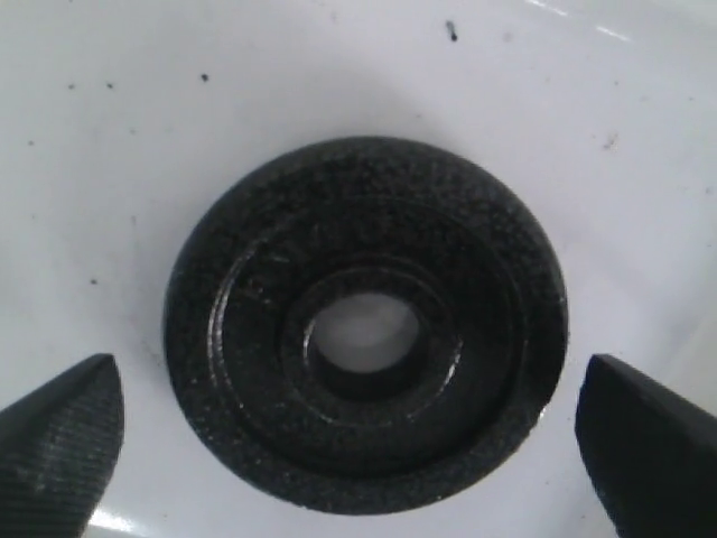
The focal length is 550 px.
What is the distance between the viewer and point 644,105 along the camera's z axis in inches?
4.85

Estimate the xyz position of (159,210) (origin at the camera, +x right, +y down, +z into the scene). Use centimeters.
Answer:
(-4.4, -0.8, 12.5)

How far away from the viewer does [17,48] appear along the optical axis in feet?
0.375

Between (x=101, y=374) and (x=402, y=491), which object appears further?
(x=402, y=491)

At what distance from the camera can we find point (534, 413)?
0.126m

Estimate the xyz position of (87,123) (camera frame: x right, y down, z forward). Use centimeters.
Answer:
(-5.7, -2.6, 11.9)

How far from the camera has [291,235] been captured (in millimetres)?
115

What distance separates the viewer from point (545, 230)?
0.131m

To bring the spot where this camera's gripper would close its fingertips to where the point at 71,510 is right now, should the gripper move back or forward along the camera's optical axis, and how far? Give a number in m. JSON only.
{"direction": "back", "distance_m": 0.020}

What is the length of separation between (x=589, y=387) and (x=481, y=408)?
25 millimetres

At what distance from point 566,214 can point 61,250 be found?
0.116m

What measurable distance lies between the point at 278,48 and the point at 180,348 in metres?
0.067

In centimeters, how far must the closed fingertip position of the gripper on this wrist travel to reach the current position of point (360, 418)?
1.1

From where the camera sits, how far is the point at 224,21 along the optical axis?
0.114 metres

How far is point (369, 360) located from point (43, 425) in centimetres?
7.0

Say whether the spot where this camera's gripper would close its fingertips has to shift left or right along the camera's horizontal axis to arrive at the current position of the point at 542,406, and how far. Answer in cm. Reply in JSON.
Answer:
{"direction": "right", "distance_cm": 4.3}

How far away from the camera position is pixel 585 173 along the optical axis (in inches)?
5.01

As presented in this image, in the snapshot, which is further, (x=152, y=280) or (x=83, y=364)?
(x=152, y=280)

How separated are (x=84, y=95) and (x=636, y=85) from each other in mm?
118

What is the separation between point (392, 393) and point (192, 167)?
2.70 inches

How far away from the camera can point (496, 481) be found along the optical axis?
152mm

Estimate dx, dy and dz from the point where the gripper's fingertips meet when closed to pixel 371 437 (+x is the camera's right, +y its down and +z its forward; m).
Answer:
(0.004, 0.013, 0.009)

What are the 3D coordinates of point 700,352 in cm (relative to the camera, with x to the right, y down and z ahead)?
(8.8, 2.7, 14.3)

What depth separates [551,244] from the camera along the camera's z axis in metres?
0.132
